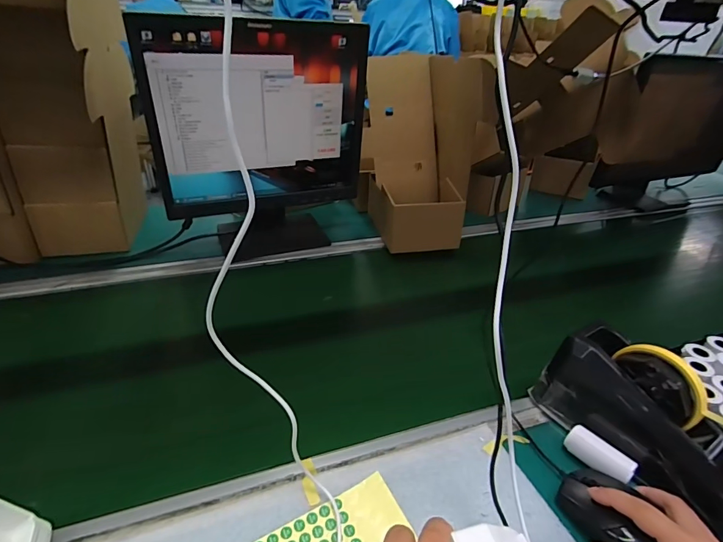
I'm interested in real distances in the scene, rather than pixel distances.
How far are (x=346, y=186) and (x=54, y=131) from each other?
0.485 metres

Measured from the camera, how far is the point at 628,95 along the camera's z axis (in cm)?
81.2

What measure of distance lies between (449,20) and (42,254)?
1646 millimetres

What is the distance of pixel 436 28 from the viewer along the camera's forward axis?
1658mm

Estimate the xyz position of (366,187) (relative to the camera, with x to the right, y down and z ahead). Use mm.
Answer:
(12, -188, 916)

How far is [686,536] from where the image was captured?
309 mm

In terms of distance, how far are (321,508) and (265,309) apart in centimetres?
54.2

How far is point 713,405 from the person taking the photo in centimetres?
42.2

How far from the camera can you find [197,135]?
2.198 feet

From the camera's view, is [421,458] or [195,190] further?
[195,190]

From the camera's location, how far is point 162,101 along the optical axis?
623 millimetres

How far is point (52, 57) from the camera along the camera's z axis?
22.07 inches

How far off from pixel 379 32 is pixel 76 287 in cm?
152.6

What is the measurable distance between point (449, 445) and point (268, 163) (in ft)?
1.839

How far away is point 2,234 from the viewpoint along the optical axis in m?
0.647

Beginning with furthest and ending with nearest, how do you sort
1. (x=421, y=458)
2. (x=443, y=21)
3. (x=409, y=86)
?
(x=443, y=21) → (x=409, y=86) → (x=421, y=458)

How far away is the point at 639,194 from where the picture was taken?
1100 mm

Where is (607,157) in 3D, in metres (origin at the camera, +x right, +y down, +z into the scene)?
(0.525, -0.242, 0.871)

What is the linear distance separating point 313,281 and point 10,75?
58.5cm

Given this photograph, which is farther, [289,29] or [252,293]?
[252,293]

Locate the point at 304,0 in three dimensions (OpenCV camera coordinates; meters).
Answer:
(-0.250, -1.184, 1.787)

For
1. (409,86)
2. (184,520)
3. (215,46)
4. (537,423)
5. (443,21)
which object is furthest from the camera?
(443,21)

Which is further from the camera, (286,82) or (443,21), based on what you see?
(443,21)
